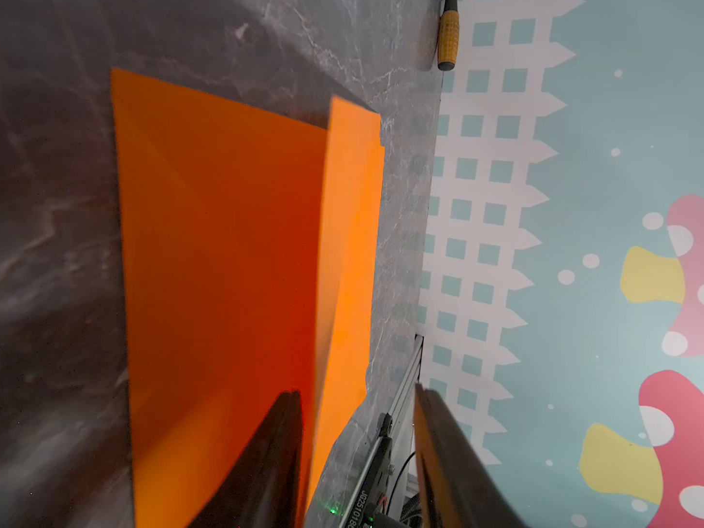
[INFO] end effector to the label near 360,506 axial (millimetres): 97
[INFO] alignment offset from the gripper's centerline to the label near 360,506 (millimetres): right by 7, down by 261
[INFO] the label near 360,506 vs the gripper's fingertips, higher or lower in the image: lower
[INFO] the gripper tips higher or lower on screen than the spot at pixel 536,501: higher
